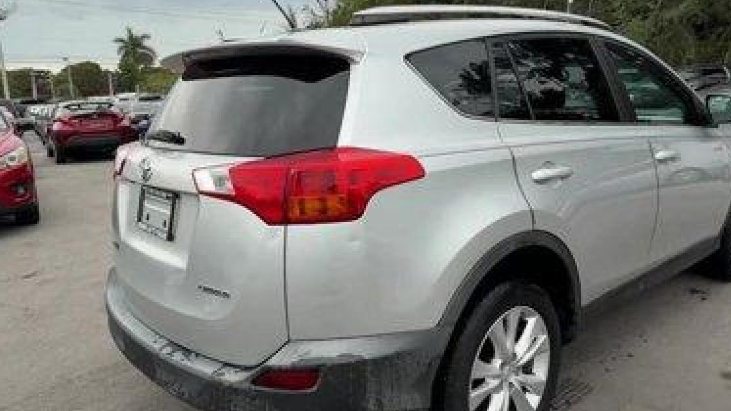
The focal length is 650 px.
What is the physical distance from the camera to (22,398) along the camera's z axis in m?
3.33

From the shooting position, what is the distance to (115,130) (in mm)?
14160

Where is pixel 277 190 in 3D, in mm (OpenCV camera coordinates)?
(-277, -48, 2045)

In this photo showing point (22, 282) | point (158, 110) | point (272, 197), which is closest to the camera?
point (272, 197)

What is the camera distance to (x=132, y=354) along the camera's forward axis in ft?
8.62

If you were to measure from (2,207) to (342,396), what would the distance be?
5.60m

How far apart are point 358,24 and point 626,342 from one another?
2.31 m

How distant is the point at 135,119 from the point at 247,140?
60.2ft

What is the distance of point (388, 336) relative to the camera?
2.17 metres

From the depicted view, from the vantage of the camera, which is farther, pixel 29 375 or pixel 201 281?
pixel 29 375

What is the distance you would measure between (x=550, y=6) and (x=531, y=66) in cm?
3171

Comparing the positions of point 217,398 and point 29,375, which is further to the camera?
point 29,375

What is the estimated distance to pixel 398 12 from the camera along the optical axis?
118 inches

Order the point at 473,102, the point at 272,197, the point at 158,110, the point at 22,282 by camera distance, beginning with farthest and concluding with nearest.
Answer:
the point at 22,282 → the point at 158,110 → the point at 473,102 → the point at 272,197

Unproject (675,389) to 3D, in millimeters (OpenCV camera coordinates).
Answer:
(1506, 891, 3178)

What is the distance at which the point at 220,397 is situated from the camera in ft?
7.28

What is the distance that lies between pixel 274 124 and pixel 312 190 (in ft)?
1.16

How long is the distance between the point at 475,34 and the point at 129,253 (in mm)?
1681

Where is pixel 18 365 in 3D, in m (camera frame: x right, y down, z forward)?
(-1.96, 0.90, 3.70)

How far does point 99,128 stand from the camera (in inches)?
550

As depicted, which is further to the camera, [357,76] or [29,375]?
[29,375]

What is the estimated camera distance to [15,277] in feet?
17.7

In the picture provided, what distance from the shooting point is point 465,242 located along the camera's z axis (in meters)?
2.26
